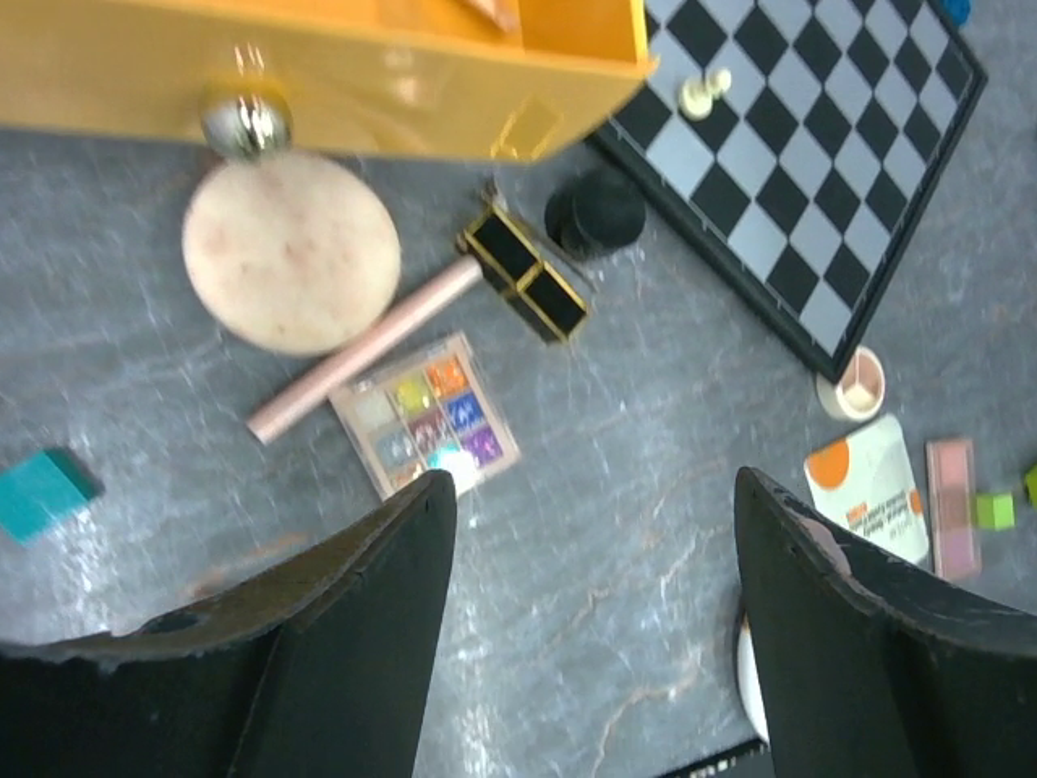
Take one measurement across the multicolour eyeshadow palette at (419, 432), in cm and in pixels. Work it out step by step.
Actual span ~ 6.5 cm
Opposite edges: (364, 460), (487, 399)
Apparent span = sqrt((487 - 364)**2 + (460 - 399)**2) = 137 px
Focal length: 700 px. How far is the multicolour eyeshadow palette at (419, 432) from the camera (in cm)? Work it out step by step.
Depth = focal length * actual span / apparent span = 700 * 6.5 / 137 = 33.2 cm
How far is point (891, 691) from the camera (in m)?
0.067
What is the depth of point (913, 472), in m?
0.517
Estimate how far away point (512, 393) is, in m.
0.366
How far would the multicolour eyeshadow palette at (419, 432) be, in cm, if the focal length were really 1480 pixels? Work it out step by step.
Depth = focal length * actual span / apparent span = 1480 * 6.5 / 137 = 70.2 cm
